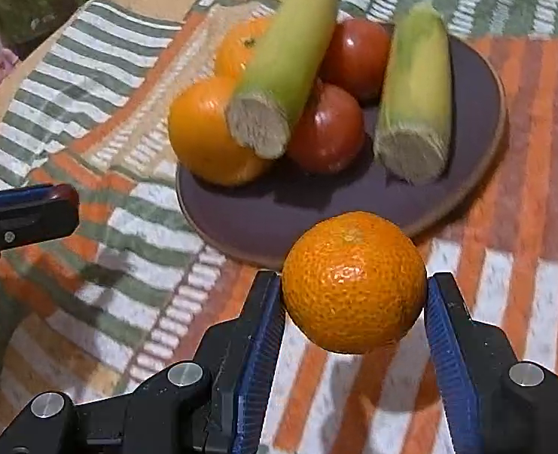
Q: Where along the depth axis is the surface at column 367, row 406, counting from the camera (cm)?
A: 16.1
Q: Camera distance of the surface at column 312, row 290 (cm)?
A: 11.0
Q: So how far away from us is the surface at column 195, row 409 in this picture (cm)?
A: 7.8
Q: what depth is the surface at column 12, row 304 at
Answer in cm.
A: 25.2
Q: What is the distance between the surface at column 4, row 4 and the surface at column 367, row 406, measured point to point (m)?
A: 1.724
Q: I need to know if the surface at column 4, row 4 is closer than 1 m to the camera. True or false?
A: False
